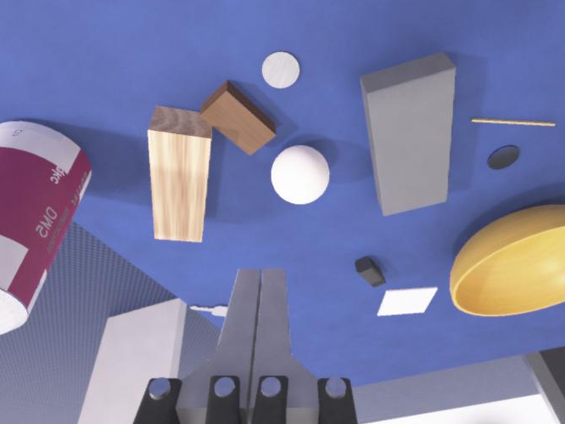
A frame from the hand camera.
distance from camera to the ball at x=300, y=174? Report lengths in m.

0.24

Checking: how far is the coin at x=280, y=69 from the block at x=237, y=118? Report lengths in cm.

4

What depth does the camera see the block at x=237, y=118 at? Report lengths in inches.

9

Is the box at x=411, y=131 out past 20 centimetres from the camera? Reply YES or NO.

YES.

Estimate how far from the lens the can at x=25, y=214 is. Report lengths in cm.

20

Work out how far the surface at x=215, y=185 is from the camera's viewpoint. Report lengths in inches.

12

